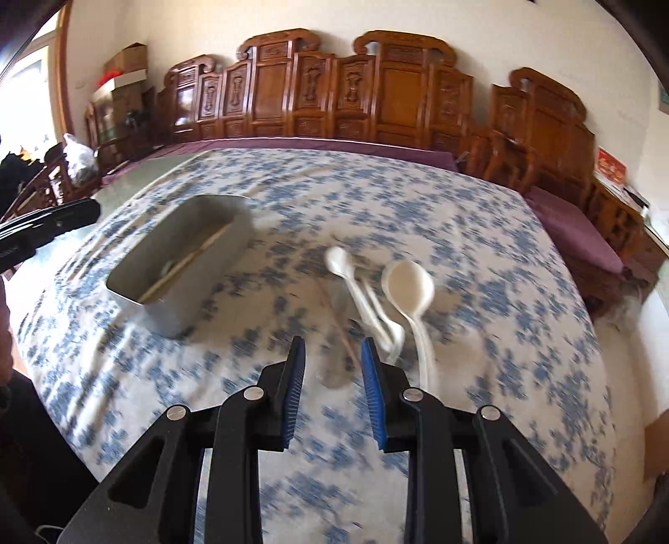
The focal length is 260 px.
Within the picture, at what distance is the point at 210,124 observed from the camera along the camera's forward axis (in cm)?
128.9

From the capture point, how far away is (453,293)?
0.284 meters

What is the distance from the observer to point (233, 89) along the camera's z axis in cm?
114.6

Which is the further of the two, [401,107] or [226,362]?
[401,107]

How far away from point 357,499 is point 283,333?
0.541 feet

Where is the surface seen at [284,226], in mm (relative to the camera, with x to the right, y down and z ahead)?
(-72, -83, 373)

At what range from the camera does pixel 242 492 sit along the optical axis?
1.58 inches

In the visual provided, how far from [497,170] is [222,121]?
1.507 meters

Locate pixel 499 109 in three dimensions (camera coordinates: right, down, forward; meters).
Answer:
(0.823, -0.854, 0.851)

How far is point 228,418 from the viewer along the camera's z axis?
0.064 meters

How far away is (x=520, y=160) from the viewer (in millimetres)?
626

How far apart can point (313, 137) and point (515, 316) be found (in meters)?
1.281

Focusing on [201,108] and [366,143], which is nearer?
[366,143]

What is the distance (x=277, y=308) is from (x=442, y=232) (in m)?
0.277

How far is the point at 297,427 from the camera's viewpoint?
0.180m

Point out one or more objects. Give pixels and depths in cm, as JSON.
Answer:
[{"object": "large white spoon", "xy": [408, 288], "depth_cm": 26.9}, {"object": "thin stick", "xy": [335, 318], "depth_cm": 25.8}]

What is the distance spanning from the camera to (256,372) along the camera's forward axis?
0.213 m

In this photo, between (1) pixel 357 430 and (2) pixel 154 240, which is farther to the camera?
(2) pixel 154 240
